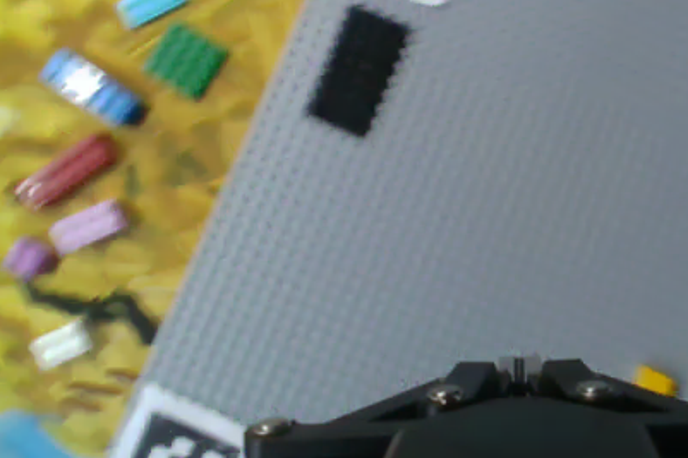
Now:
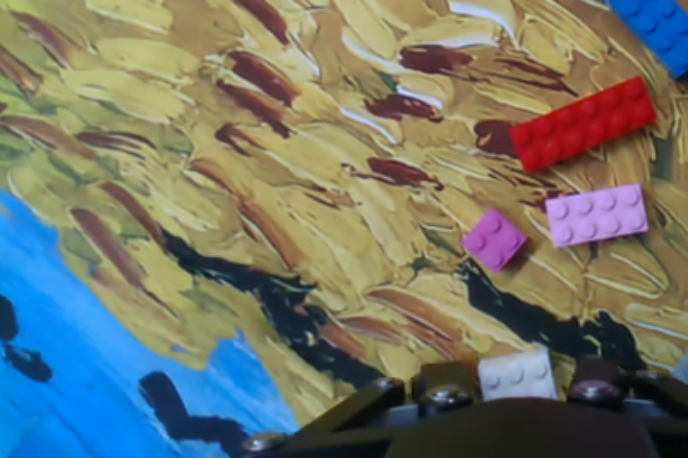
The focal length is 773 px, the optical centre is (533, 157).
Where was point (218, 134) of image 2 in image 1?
out of view
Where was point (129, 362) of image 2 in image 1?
out of view
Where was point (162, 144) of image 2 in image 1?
out of view
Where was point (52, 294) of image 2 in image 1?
out of view
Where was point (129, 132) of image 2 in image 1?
out of view
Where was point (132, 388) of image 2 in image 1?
out of view
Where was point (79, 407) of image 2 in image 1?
out of view
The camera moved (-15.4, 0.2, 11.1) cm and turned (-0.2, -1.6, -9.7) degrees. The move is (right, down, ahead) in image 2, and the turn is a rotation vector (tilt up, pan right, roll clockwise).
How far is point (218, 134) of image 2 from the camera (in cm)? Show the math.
In image 1: out of view, so can't triangulate
Depth by eye ≈ 26.8 cm
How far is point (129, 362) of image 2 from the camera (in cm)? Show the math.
In image 1: out of view, so can't triangulate
Depth by eye ≈ 26.6 cm
